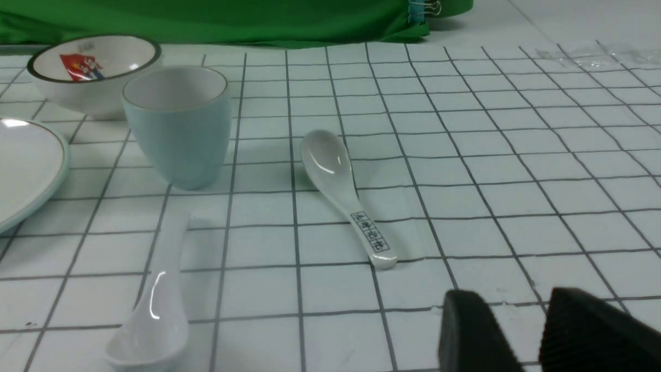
Out of the spot at (x=4, y=212) and the spot at (x=409, y=165), closest to the camera is the spot at (x=4, y=212).
Of the two, the spot at (x=15, y=154) and the spot at (x=578, y=67), the one nearest the camera is the spot at (x=15, y=154).
Relative to the camera, the spot at (x=32, y=109) sits at a depth of 48 cm.
Measured in 3D, the distance from the spot at (x=4, y=212) to the spot at (x=498, y=191) is 37 cm.
The camera is separated from the spot at (x=276, y=45) by 62 cm.
